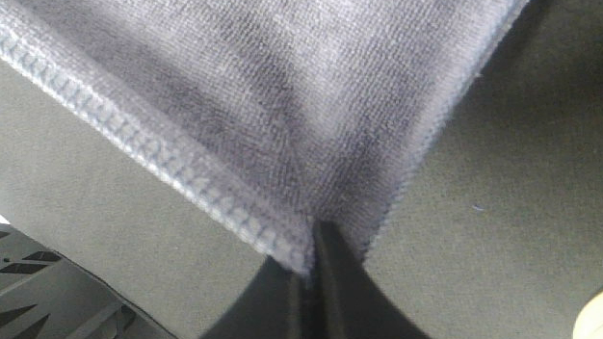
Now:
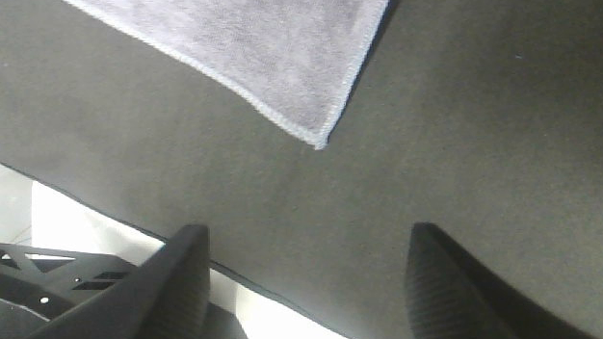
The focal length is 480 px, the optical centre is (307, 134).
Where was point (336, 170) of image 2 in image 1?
[259, 269]
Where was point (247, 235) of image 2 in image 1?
[157, 301]
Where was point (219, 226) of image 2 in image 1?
[128, 284]
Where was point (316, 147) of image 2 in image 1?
[239, 242]
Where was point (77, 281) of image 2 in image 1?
[3, 258]
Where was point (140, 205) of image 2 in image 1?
[46, 240]
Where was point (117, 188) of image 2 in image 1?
[22, 216]
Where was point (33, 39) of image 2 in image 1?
out of view
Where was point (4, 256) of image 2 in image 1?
out of view
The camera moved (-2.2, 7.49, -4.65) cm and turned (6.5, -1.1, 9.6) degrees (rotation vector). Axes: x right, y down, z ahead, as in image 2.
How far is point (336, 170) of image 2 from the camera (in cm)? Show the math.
In image 1: (259, 269)
Lens distortion: small
Without the rotation = (259, 269) rotated by (-6.5, 1.1, -9.6) degrees = (295, 335)
Shift in y = 335 - 170 = 165 px
Pixels from centre = 335 - 134 = 201 px
Depth = (focal length * move down - pixels from centre * move ahead) / shift = (480 * 7.49 - 201 * (-4.65)) / 165 = (3595.2 - (-934.65)) / 165 = 4529.85 / 165 = 27.5 cm
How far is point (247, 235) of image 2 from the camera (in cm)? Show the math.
In image 1: (157, 301)
Lens distortion: small
Without the rotation = (157, 301) rotated by (-6.5, 1.1, -9.6) degrees = (196, 387)
Shift in y = 387 - 235 = 152 px
Pixels from centre = 387 - 134 = 253 px
Depth = (focal length * move down - pixels from centre * move ahead) / shift = (480 * 7.49 - 253 * (-4.65)) / 152 = (3595.2 - (-1176.45)) / 152 = 4771.65 / 152 = 31.4 cm
